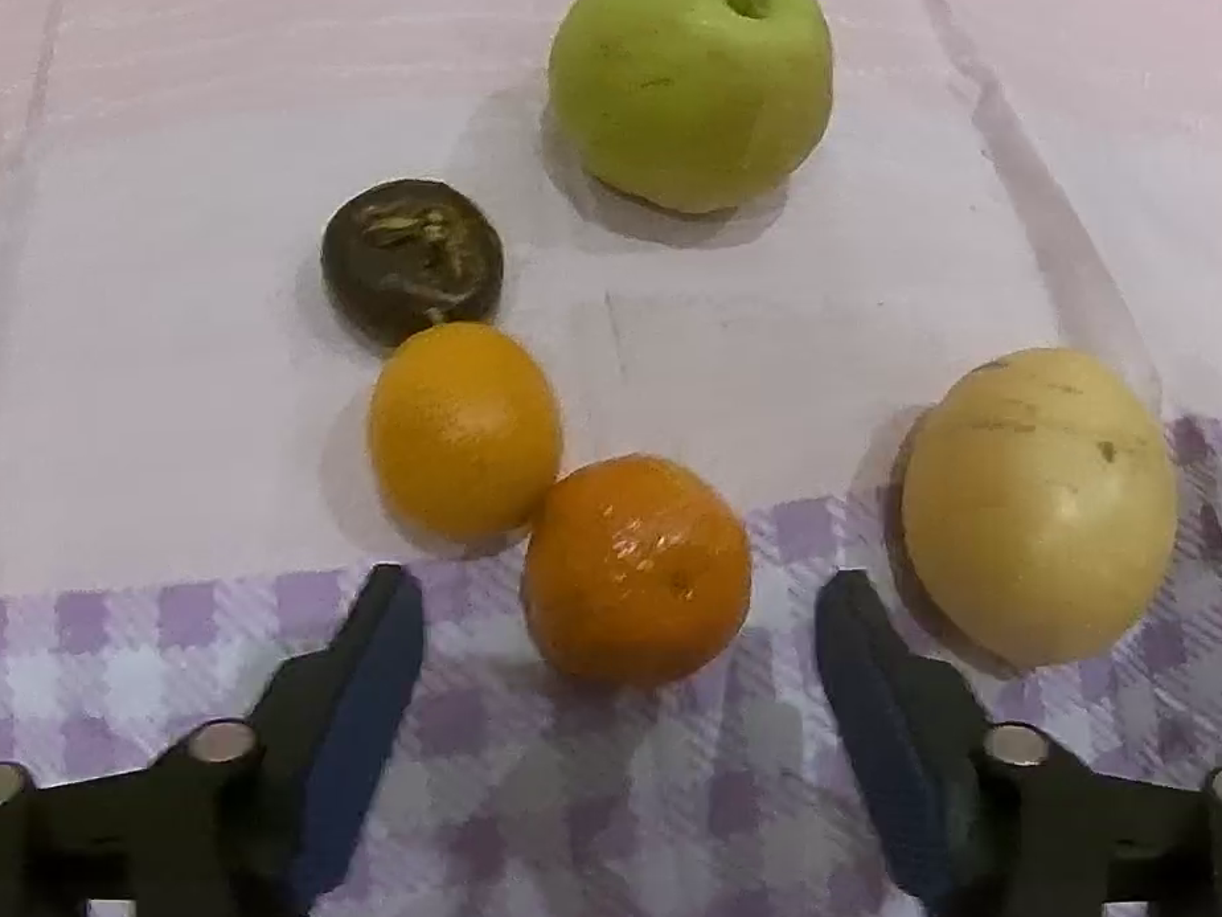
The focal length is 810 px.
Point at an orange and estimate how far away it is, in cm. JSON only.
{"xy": [638, 564], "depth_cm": 12.8}
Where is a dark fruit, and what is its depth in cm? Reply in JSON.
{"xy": [410, 254], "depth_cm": 15.8}
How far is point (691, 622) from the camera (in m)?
0.130
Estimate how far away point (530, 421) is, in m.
0.139
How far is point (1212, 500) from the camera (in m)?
0.178
